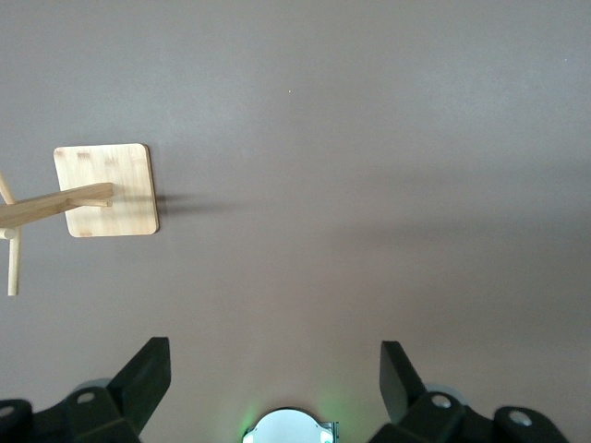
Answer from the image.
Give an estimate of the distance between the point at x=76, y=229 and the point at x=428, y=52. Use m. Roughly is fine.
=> ~0.68m
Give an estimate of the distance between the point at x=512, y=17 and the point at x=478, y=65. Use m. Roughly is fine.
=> ~0.08m
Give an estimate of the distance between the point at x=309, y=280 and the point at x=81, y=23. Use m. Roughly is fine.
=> ~0.57m
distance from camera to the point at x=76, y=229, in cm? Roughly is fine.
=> ~64cm
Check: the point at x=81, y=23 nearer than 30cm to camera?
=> no
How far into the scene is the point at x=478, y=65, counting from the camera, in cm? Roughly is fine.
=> ~59cm
